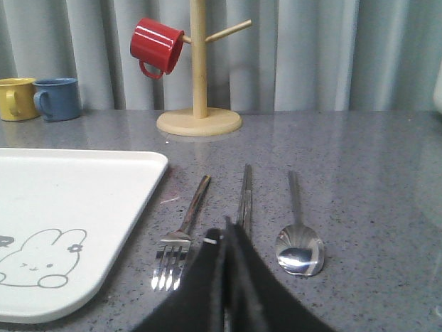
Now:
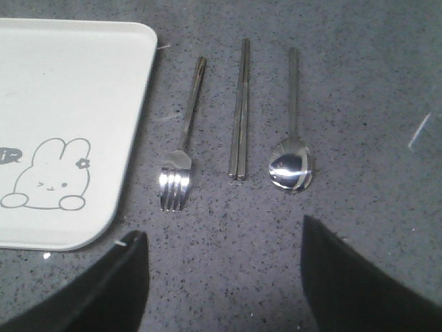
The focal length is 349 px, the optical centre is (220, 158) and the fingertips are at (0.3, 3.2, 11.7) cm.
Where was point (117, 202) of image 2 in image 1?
[102, 279]
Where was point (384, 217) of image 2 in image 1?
[416, 300]
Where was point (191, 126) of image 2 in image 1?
[193, 220]
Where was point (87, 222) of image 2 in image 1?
[64, 298]
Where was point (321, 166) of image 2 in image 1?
[333, 254]
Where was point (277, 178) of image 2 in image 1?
[286, 262]
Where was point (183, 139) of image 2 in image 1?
[184, 226]
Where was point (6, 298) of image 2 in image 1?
out of view
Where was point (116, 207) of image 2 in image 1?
[99, 283]
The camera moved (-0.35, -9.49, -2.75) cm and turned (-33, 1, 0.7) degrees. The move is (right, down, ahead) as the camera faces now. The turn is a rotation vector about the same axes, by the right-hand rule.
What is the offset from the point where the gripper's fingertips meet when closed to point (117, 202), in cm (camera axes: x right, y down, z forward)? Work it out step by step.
Same point in image 1: (102, 279)
Lens distortion: small
With the camera's turn undone = (102, 279) rotated by (33, -1, -0.7) degrees = (99, 73)
Shift in y = 73 − 202 = -129 px
Pixels from centre = 73 − 158 = -85 px
Depth = (focal length × move down − pixels from centre × move ahead) / shift = (349 × (-9.49) − (-85) × (-2.75)) / (-129) = (-3312.01 − 233.75) / (-129) = -3545.76 / (-129) = 27.5 cm
Right of the camera = (x − centre x) × depth / focal length = (117 − 220) × 27.5 / 349 = -8.1 cm
Down from the camera = (y − centre y) × depth / focal length = (202 − 158) × 27.5 / 349 = 3.5 cm
From the fingertips = (right, down, depth) − fingertips = (-8.1, 3.5, 27.5) − (0.3, 3.2, 11.7) = (-8.4, 0.3, 15.8) cm
Would the fingertips close on that exact spot? no
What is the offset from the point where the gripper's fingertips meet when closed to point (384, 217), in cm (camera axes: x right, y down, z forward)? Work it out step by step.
Same point in image 1: (416, 300)
Lens distortion: small
With the camera's turn undone = (416, 300) rotated by (33, -1, -0.7) degrees = (398, 89)
Shift in y = 89 − 217 = -128 px
Pixels from centre = 89 − 158 = -69 px
Depth = (focal length × move down − pixels from centre × move ahead) / shift = (349 × (-9.49) − (-69) × (-2.75)) / (-128) = (-3312.01 − 189.75) / (-128) = -3501.76 / (-128) = 27.4 cm
Right of the camera = (x − centre x) × depth / focal length = (384 − 220) × 27.4 / 349 = 12.9 cm
Down from the camera = (y − centre y) × depth / focal length = (217 − 158) × 27.4 / 349 = 4.6 cm
From the fingertips = (right, down, depth) − fingertips = (12.9, 4.6, 27.4) − (0.3, 3.2, 11.7) = (12.6, 1.4, 15.7) cm
Would the fingertips close on that exact spot? no
